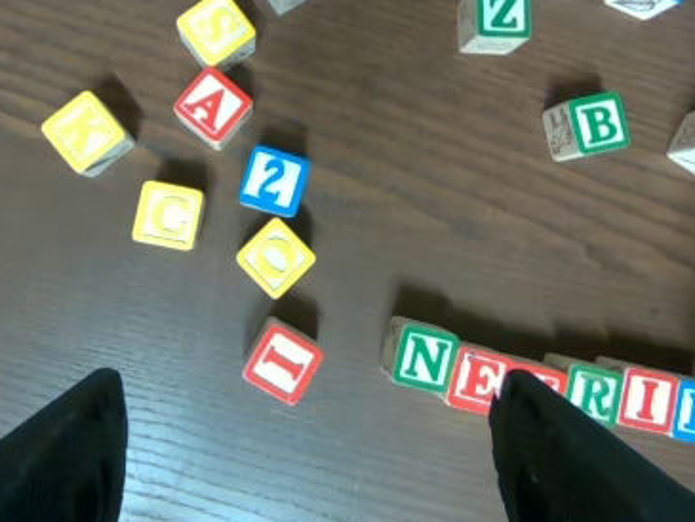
Sideways and up-down adjustment to point the claw at the yellowish block at (214,25)?
[1] left: 46 mm; up: 8 mm [2] right: 46 mm; up: 8 mm
Answer: 1
How far is it from the fingertips to the yellow-faced block at (277,260)?
[1] 97 mm [2] 212 mm
Answer: 2
In this picture, the red-framed cube at (214,107) is left of the gripper or right?
[1] right [2] left
Answer: 2
gripper pushed 600 mm where it points... still short of the yellowish block at (214,25)?
[1] No [2] Yes
Answer: 1
find the forward offset of the red-framed cube at (214,107) from the fingertips along the approach axis
[1] 224 mm [2] 1899 mm [3] 932 mm [4] 457 mm
Answer: 1
